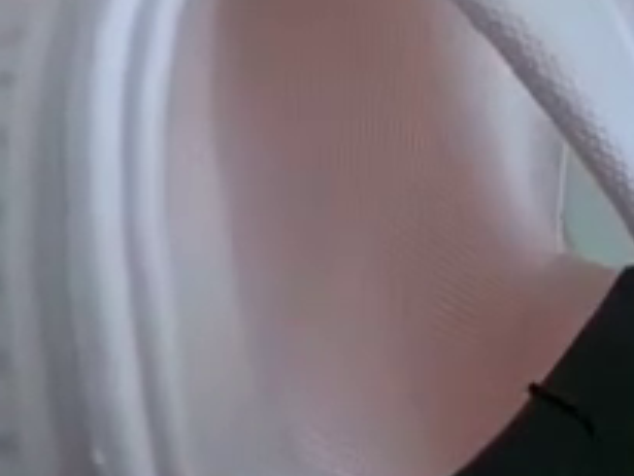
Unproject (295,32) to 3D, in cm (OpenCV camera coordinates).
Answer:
(-0.2, -2.6, 13.1)

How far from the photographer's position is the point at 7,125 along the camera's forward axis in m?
0.105

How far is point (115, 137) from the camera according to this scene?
0.339 feet

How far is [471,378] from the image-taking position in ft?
0.487

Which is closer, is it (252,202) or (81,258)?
(81,258)

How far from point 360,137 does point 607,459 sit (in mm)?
86

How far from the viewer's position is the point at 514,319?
150 millimetres

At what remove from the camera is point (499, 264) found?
0.500 ft

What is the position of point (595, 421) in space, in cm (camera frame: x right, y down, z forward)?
(1.9, 1.3, 6.8)

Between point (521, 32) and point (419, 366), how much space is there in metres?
0.063

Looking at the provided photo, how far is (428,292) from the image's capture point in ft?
0.491

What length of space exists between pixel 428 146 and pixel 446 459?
1.76 inches

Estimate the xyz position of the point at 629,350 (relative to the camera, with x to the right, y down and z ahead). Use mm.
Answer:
(25, 9, 80)

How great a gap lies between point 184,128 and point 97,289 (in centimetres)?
2.1

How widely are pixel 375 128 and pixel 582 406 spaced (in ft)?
0.262

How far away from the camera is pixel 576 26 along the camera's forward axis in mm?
103

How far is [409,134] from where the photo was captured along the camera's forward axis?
0.483 feet

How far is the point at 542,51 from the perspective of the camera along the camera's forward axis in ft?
0.322

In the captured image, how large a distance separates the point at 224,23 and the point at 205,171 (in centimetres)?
1.7
